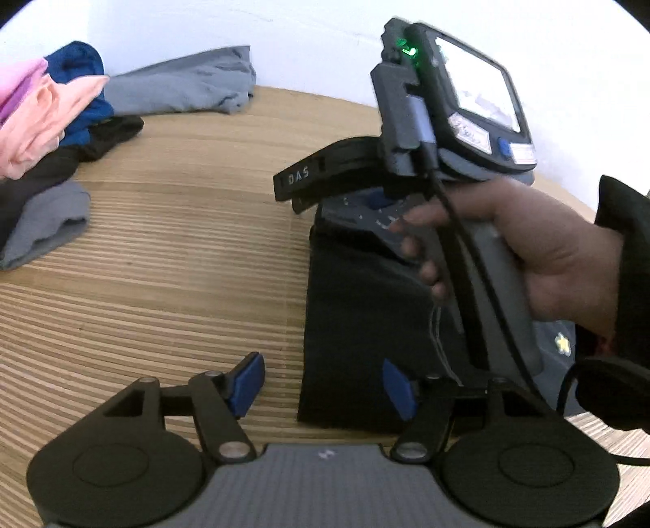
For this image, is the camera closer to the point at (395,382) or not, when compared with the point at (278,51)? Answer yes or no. Yes
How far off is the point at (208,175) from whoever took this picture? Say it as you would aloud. Twenty-six centimetres
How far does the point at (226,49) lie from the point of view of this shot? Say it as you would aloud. Forty-two centimetres
